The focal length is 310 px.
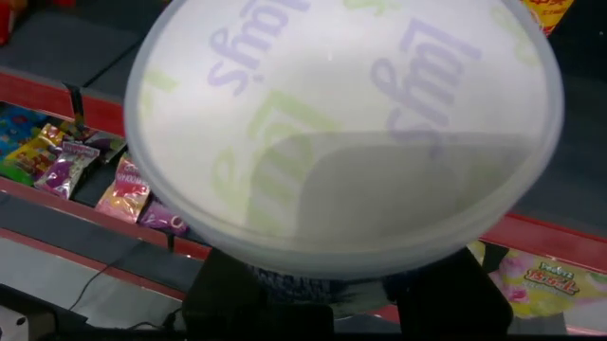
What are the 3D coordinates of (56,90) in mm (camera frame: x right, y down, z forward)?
(-305, -102, 383)

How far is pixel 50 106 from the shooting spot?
39.2 centimetres

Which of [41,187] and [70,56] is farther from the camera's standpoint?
[41,187]

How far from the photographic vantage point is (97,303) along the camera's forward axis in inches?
38.61

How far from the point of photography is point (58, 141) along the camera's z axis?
0.789 meters

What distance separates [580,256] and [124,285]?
1137mm

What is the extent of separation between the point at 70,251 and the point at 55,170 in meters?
0.425

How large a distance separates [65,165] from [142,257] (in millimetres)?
410

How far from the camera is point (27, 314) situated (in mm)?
320

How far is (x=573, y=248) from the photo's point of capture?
0.320m

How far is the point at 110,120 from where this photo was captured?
1.234 ft

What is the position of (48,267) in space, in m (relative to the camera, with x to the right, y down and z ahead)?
(-0.832, 0.309, 1.017)

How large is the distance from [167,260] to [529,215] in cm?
102.2

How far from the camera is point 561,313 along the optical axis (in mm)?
652

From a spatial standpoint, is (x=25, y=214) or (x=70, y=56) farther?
(x=25, y=214)

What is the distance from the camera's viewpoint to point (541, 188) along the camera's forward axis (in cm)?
32.9

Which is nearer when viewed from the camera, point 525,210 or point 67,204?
point 525,210
